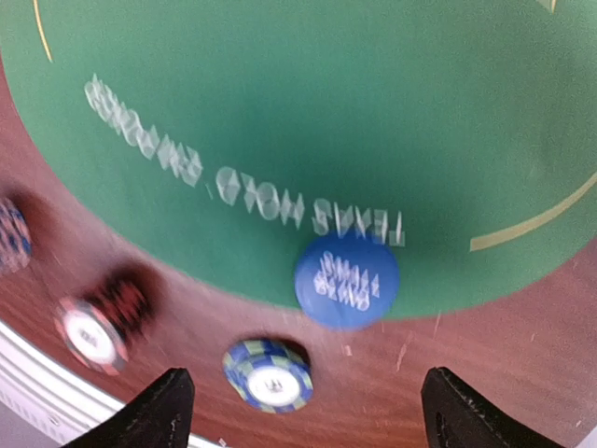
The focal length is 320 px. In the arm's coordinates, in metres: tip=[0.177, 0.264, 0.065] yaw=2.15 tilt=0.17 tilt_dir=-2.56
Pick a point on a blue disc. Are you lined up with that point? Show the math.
Blue disc: pixel (347, 281)
Where the gripper would land: (307, 313)
Offset right in the image ~ 0.018 m
Offset up in the image ~ 0.016 m
Image right, in the arm's axes = (cos(yaw), sin(yaw)) = (cos(2.15), sin(2.15)) = (-0.547, 0.837)
Image up, in the arm's axes = (-sin(yaw), cos(yaw)) = (-0.837, -0.547)
Move = offset right * image right + offset up * image up = 0.018 * (-0.547, 0.837) + 0.016 * (-0.837, -0.547) = (-0.023, 0.006) m
New position = tip + move = (0.177, 0.264) + (-0.023, 0.006) = (0.154, 0.270) m
Distance to move = sqrt((-0.023)**2 + 0.006**2) = 0.024 m
Lined up (within 0.02 m)? 0.024 >= 0.02, so no
